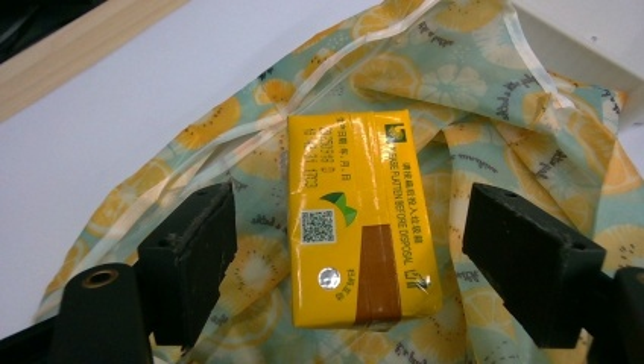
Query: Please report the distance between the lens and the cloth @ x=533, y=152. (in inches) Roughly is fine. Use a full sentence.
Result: Measured from the camera, the cloth @ x=533, y=152 is 7 in away.
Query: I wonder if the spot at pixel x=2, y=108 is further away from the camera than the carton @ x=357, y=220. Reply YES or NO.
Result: YES.
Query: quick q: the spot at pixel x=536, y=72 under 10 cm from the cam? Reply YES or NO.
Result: NO.
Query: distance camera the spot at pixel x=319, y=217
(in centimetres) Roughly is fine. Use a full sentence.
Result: In this image, the depth of the spot at pixel x=319, y=217 is roughly 10 cm.
